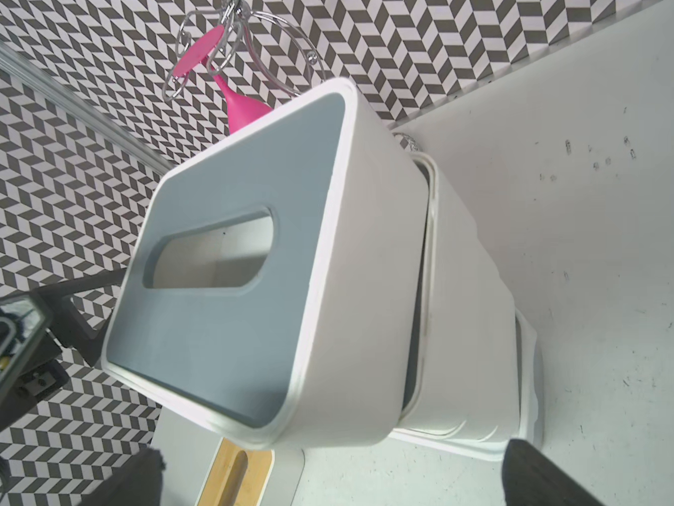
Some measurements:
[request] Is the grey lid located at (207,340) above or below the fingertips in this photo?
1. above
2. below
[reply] 1
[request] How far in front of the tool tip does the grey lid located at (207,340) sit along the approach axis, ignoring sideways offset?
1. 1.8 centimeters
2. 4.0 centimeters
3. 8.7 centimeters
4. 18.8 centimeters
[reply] 2
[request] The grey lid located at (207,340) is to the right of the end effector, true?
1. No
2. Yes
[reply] 1
